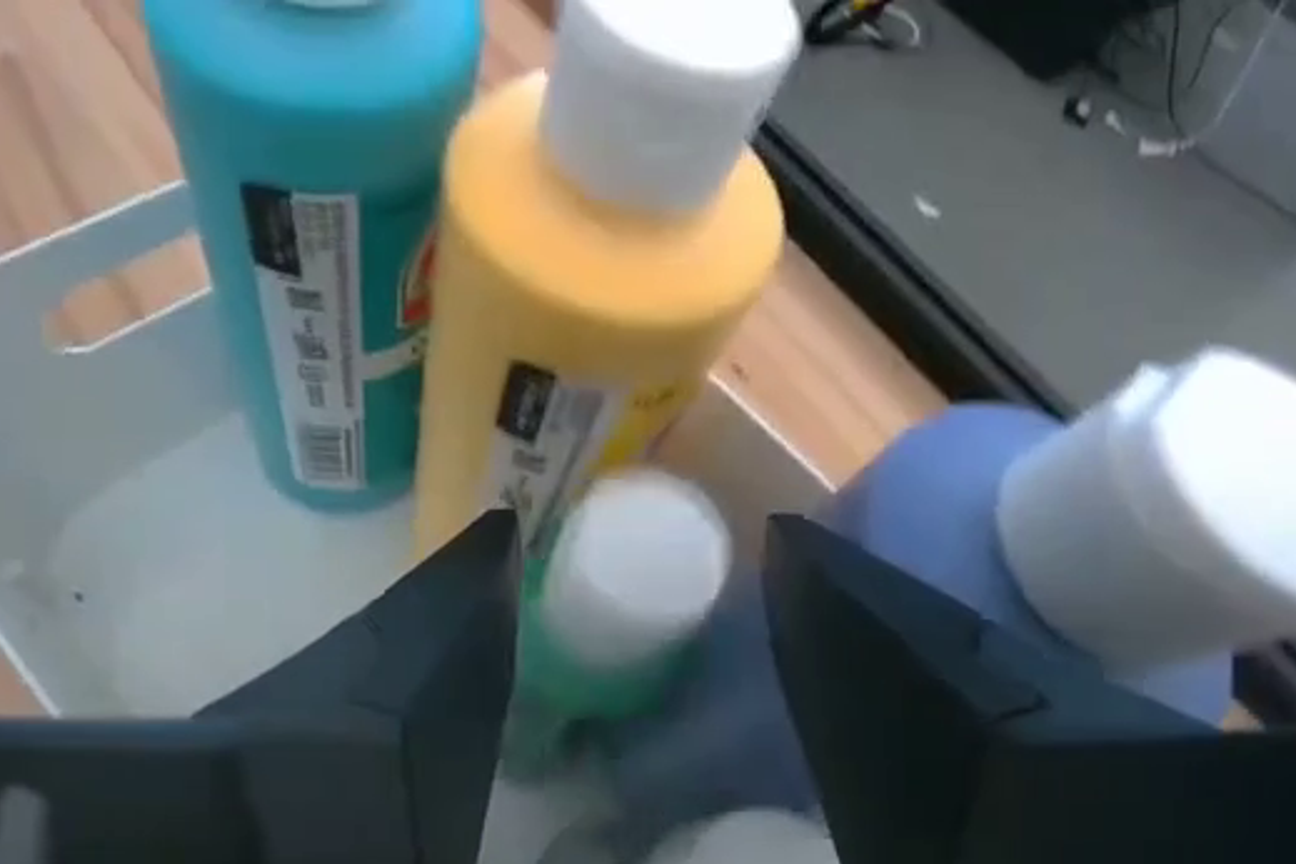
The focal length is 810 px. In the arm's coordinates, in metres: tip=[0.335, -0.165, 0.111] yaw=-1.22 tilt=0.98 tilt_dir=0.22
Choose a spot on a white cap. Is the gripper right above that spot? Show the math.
White cap: at (630, 555)
Going straight down, the gripper lands at: (639, 617)
Gap right in the image ≈ -0.001 m
Gap up in the image ≈ 0.009 m
Image right, in the arm's axes = (cos(yaw), sin(yaw)) = (cos(-1.22), sin(-1.22)) = (0.344, -0.939)
Image up, in the arm's axes = (-sin(yaw), cos(yaw)) = (0.939, 0.344)
Move = gap right × image right + gap up × image up = -0.001 × (0.344, -0.939) + 0.009 × (0.939, 0.344) = (0.008, 0.004) m
New position = tip + move = (0.335, -0.165) + (0.008, 0.004) = (0.343, -0.161) m
Length of the move = √(0.008² + 0.004²) = 0.009 m
Lined up (within 0.02 m)? 0.009 < 0.02, so yes
